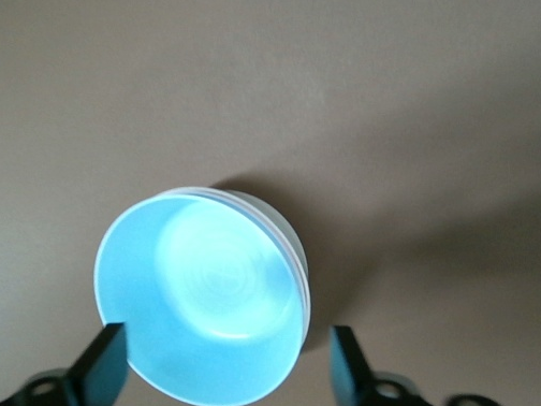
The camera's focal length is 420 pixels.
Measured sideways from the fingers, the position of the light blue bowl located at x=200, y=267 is 0.025m left.
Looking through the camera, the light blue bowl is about 0.258m away.
